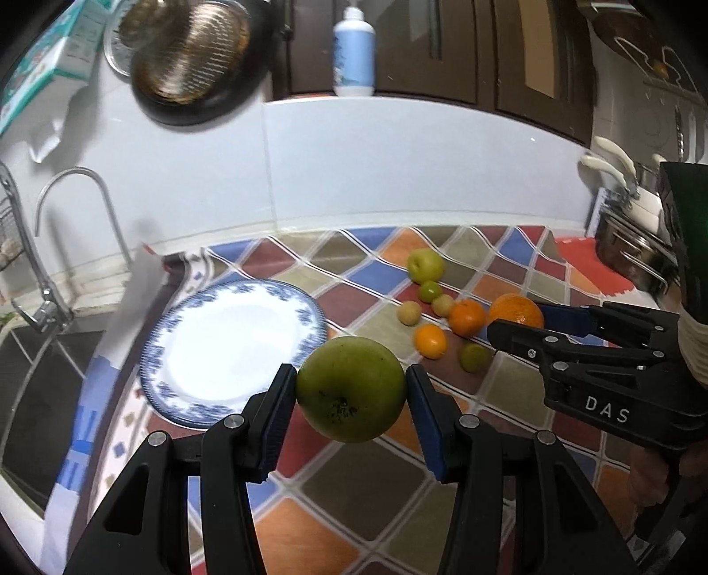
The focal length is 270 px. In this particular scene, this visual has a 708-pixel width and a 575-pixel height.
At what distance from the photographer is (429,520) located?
13.7cm

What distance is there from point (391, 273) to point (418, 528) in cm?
31.9

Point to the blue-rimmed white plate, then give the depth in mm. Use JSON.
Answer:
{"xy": [230, 343], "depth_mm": 276}

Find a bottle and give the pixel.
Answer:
[354,48]

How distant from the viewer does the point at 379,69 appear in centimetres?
32.5

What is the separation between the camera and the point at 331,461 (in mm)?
180

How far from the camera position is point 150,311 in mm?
323

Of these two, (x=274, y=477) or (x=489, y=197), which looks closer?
(x=274, y=477)

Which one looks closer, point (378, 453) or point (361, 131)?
point (378, 453)

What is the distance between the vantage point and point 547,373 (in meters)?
0.095

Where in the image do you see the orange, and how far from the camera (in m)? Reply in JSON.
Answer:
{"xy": [515, 310], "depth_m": 0.154}

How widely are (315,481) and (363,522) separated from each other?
0.155 feet

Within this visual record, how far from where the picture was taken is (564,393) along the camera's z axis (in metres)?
0.081

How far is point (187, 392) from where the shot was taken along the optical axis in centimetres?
21.9

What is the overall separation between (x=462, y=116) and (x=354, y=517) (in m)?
0.509

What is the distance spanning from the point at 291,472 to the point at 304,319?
164mm

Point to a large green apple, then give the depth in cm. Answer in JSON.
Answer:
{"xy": [351, 388], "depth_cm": 9.8}

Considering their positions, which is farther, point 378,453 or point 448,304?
point 448,304

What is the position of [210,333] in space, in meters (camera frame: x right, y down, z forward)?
(-0.164, 0.038, 0.288)

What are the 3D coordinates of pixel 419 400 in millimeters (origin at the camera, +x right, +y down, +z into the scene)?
(24, 35, 89)

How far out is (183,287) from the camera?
36.9 centimetres

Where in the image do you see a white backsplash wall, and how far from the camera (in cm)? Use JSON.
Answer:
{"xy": [398, 168], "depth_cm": 37.9}
